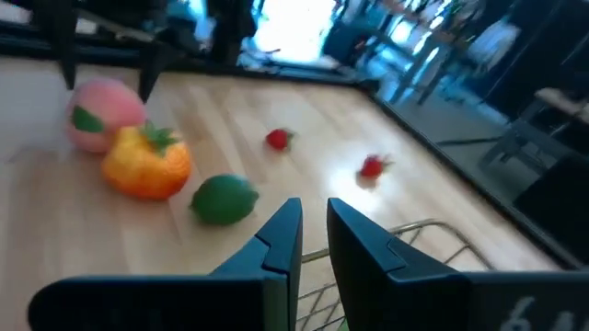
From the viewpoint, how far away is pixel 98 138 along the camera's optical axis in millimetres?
307

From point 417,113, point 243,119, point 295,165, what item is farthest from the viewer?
point 417,113

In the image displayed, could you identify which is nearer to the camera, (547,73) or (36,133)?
(36,133)

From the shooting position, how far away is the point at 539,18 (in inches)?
133.17

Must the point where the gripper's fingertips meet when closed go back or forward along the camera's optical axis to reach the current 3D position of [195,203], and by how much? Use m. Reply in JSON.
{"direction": "forward", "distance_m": 0.178}

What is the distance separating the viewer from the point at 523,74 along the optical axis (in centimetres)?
358.5

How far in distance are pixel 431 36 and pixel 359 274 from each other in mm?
3584

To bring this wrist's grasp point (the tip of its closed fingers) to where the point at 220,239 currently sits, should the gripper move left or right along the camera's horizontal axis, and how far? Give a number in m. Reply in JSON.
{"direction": "left", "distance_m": 0.082}

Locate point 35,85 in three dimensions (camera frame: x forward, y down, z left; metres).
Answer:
(0.374, -0.098, 0.322)

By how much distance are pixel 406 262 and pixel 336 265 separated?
0.111ft

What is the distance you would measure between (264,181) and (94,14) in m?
0.257

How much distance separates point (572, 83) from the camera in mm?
3154

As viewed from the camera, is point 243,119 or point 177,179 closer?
point 177,179

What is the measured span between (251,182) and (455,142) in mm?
3224

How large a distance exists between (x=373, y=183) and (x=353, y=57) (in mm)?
3392

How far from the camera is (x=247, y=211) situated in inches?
11.87

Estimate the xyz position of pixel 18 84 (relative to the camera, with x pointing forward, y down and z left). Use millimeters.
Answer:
(365, -97, 334)

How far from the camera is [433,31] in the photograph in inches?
120.92

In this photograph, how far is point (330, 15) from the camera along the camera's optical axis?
12.674 ft

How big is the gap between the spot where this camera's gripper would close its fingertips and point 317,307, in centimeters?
20.6

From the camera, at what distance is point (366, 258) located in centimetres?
6.6

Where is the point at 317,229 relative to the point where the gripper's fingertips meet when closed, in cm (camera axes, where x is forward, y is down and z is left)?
(24.7, 5.9, -1.9)

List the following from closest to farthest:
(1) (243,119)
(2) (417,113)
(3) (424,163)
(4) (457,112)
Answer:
(1) (243,119)
(3) (424,163)
(2) (417,113)
(4) (457,112)

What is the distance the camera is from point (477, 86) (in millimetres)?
3833

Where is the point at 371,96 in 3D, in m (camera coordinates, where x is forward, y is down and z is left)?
(0.752, -0.168, -0.196)

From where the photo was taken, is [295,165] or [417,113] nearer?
[295,165]

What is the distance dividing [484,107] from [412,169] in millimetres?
3967
